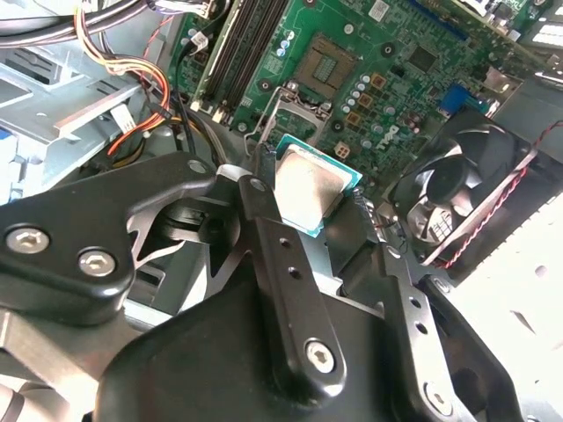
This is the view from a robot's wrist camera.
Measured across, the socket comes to 1.6 inches.
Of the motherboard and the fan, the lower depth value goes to the fan.
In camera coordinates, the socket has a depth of 11.5 inches.
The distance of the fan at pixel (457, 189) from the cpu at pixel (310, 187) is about 5.0 inches.
